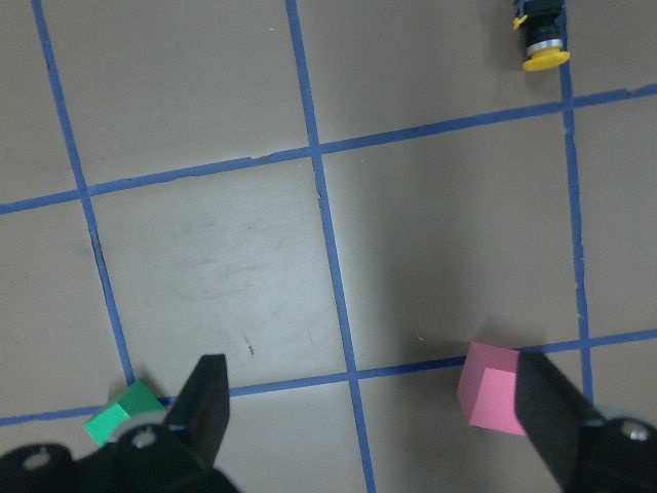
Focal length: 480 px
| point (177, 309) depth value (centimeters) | 43.8 |
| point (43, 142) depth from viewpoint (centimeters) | 43.4 |
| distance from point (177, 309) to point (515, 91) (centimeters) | 36.2 |
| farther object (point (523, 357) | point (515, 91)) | point (515, 91) |
